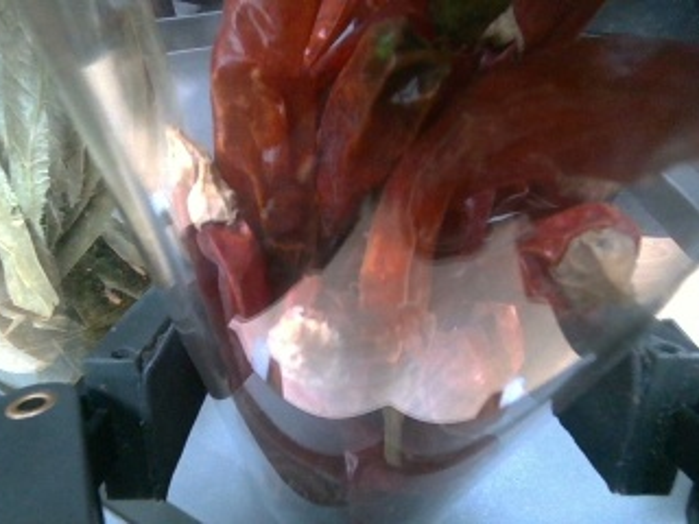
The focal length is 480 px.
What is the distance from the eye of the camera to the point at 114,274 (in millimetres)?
87

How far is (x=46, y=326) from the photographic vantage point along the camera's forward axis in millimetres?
96

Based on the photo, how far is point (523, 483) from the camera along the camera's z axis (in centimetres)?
13.4

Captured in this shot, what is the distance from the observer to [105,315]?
90mm

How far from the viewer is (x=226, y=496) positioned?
0.119 meters

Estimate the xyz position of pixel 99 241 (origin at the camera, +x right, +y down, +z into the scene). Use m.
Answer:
(-0.049, -0.004, 0.090)

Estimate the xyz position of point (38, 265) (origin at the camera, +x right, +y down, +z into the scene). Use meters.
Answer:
(-0.062, 0.001, 0.090)

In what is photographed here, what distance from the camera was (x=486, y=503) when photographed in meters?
0.120

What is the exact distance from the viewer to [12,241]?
0.301ft

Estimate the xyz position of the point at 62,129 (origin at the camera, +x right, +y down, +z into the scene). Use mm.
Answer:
(-49, -23, 79)

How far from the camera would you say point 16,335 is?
3.80 inches

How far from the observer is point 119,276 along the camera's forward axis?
0.087 metres
